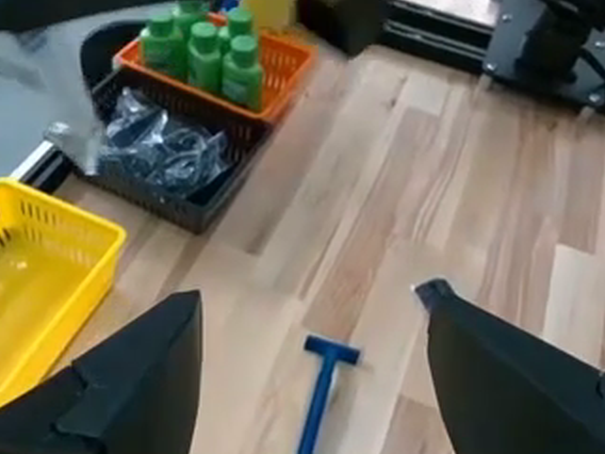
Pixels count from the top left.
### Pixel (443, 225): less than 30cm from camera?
No.

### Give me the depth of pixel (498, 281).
~50.6cm.

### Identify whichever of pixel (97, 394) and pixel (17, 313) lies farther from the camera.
Pixel (17, 313).

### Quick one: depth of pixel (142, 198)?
~48.1cm.

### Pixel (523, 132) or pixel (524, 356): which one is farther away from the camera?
Pixel (523, 132).

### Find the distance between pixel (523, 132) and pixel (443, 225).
~16.7cm.

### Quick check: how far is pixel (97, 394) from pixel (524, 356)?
~5.4cm.

